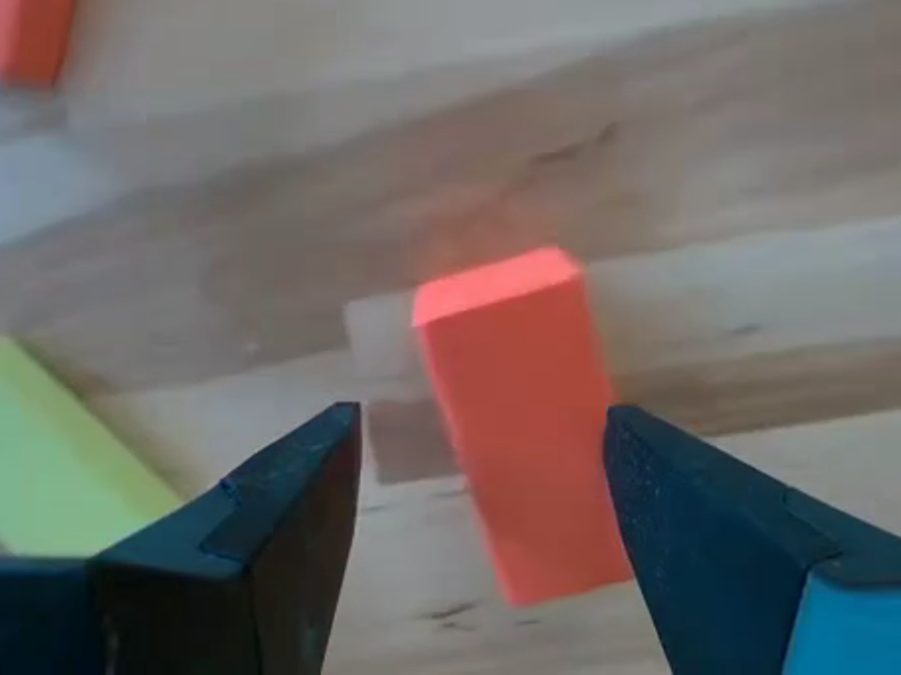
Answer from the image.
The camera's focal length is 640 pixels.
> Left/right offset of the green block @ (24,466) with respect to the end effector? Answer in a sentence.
My estimate is 98 millimetres to the left.
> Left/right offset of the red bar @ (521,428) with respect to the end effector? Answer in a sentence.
My estimate is 5 millimetres to the right.
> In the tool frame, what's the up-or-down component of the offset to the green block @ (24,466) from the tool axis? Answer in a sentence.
Offset is 20 millimetres down.
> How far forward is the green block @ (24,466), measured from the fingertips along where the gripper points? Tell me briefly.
About 21 millimetres along the axis.
